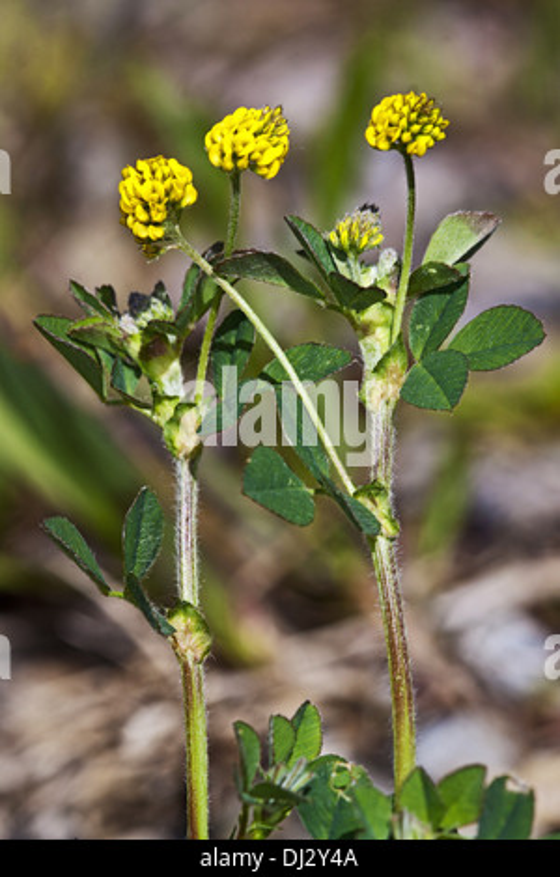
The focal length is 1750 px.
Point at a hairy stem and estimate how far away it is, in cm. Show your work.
Pixel: (394, 605)
Edge pixels: (379, 403), (398, 799)
Span in pixels = sqrt((398 - 379)^2 + (799 - 403)^2) = 396 px
True span ≈ 3.0 cm
Depth = focal length * true span / span in pixels = 1750 * 3.0 / 396 = 13.3 cm
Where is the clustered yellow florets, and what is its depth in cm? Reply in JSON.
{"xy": [154, 196], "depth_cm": 13.3}
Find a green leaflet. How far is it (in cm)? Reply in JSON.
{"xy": [499, 336], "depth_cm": 14.2}
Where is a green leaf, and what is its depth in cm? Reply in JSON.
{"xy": [267, 271], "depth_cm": 13.6}
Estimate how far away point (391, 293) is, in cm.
14.0
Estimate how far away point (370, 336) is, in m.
0.140
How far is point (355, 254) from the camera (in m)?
0.140
